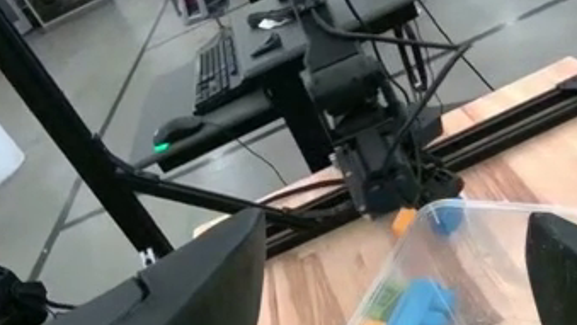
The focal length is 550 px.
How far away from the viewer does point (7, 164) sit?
4.184 metres

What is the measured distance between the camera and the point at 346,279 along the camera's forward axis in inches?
30.27

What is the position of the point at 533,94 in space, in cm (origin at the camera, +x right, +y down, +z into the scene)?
(42.2, -11.7, 91.0)

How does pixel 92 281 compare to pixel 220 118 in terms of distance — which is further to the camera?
pixel 92 281

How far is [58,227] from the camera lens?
11.479 feet

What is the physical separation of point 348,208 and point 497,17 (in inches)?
110.61

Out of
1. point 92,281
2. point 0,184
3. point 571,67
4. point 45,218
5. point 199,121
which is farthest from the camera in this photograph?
point 0,184

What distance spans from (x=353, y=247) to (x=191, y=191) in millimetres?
252

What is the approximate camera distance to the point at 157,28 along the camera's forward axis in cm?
531.1

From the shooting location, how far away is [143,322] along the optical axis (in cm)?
6.5

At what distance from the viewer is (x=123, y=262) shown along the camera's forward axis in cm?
285.8

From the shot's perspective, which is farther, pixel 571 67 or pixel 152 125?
pixel 152 125

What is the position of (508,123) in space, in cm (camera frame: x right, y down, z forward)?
(36.1, -6.4, 87.6)

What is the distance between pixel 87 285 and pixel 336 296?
2.345 meters

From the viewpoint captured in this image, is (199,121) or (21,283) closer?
(21,283)

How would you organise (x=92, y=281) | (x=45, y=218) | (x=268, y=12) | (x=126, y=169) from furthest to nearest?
(x=45, y=218) > (x=92, y=281) > (x=268, y=12) > (x=126, y=169)

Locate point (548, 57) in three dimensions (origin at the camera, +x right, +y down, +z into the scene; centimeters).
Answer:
(131.5, -53.2, 265.2)

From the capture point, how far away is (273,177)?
2818mm

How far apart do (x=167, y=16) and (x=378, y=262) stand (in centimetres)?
513.1

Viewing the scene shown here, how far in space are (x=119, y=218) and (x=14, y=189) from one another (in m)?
3.954

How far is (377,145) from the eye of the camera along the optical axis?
577 millimetres

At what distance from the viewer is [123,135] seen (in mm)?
3898

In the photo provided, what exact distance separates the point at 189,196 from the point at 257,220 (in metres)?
0.750
